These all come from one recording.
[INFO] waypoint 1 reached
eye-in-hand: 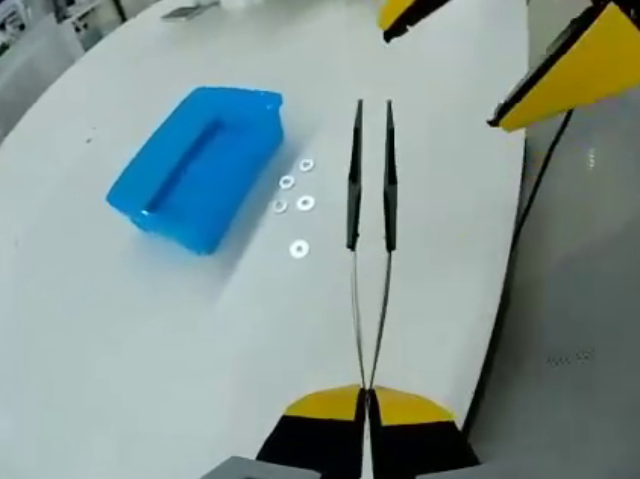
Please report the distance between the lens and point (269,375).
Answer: 22.4 centimeters
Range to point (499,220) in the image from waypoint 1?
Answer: 26.0 centimeters
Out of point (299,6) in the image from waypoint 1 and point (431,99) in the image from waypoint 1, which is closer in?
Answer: point (431,99) in the image from waypoint 1
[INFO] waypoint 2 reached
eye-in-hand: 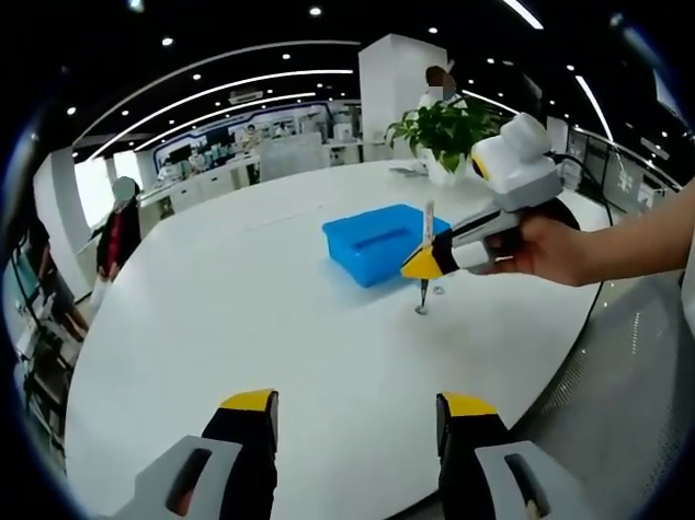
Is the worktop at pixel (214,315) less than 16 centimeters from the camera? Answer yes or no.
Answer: no
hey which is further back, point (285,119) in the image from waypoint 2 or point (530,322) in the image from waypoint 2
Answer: point (285,119) in the image from waypoint 2
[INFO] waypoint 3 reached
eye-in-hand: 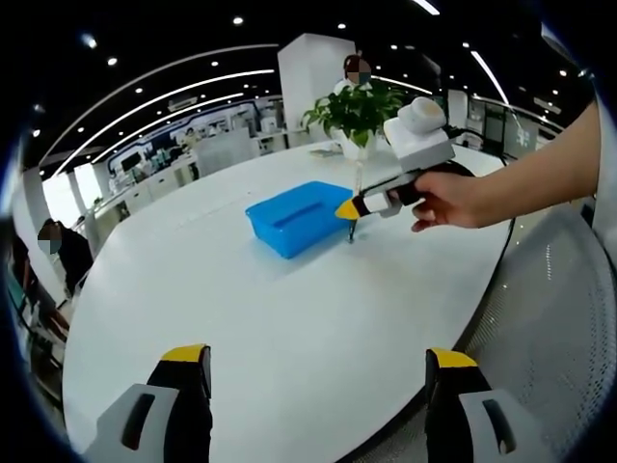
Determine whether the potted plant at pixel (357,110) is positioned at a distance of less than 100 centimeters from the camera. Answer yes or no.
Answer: yes
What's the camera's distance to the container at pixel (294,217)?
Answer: 39.3 centimeters
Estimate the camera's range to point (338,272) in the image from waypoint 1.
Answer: 25.6 centimeters
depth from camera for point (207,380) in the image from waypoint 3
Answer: 7.5 centimeters
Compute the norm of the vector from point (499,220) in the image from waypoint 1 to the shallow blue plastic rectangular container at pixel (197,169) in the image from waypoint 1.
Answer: 31.3 centimeters
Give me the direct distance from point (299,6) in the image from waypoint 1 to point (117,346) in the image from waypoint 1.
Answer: 66.4 centimeters
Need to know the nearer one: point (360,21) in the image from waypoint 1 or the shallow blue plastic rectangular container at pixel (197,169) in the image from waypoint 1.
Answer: the shallow blue plastic rectangular container at pixel (197,169) in the image from waypoint 1
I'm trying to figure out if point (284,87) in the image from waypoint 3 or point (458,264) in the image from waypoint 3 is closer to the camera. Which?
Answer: point (458,264) in the image from waypoint 3
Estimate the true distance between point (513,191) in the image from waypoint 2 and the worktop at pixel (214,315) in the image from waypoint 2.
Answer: 37.2 centimeters
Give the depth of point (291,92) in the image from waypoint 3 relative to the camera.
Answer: 260.9 centimeters
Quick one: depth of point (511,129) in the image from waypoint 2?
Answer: 12.3 centimeters
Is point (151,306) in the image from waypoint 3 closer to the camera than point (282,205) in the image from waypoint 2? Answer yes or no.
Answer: yes
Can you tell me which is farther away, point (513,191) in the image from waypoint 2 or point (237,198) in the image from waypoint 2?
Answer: point (237,198) in the image from waypoint 2
